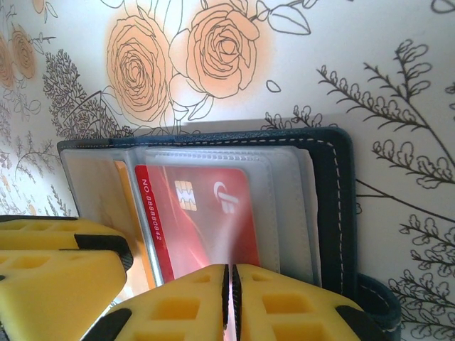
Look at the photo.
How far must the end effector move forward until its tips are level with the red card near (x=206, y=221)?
about 0.4 inches
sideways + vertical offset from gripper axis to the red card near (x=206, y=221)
left: 0.4 inches, up: 0.6 inches
